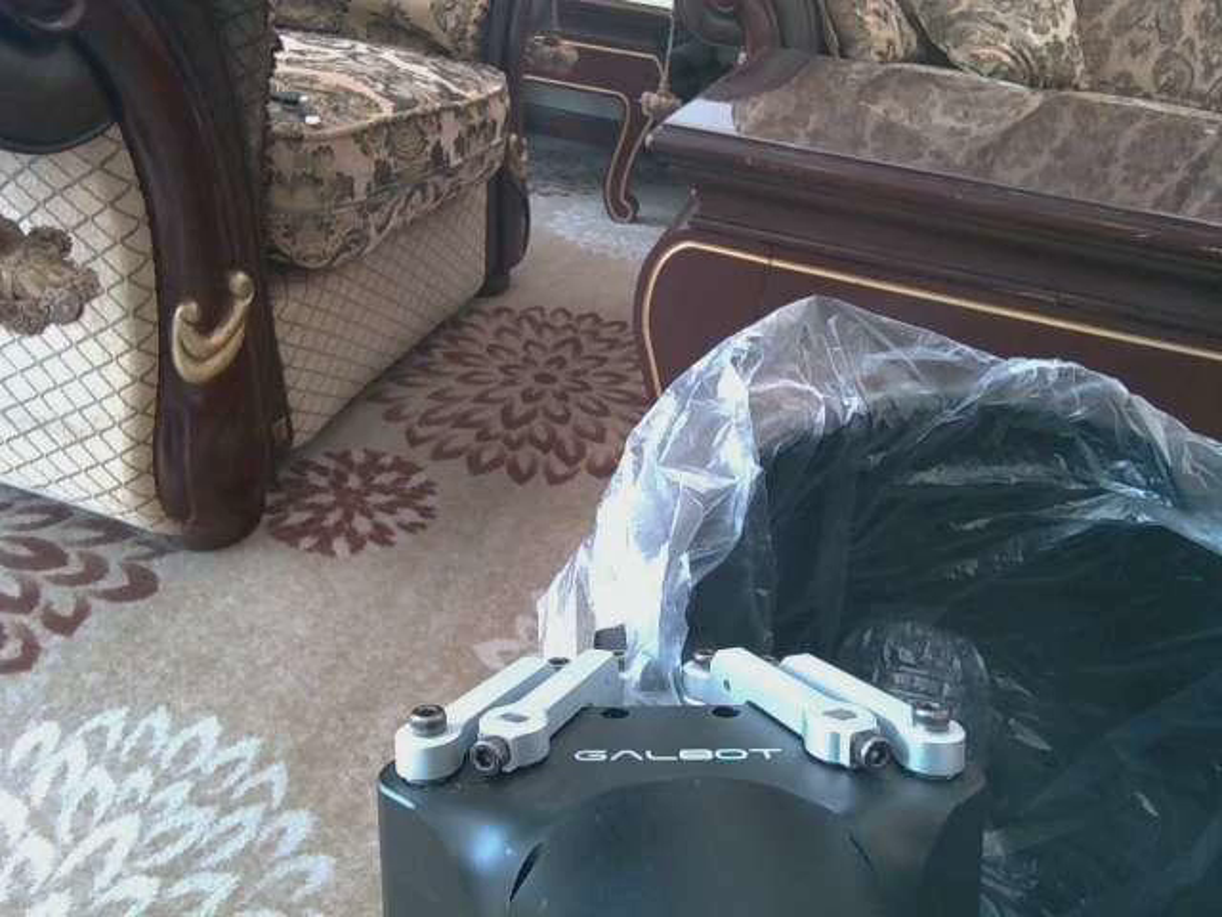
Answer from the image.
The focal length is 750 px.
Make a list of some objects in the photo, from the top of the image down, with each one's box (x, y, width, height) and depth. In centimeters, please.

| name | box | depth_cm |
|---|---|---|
| floral upholstered armchair | [0, 0, 546, 546] | 70.8 |
| dark wooden side table | [527, 0, 143, 222] | 174.4 |
| dark wood coffee table | [636, 50, 586, 386] | 65.8 |
| beige floral rug | [0, 206, 645, 711] | 67.8 |

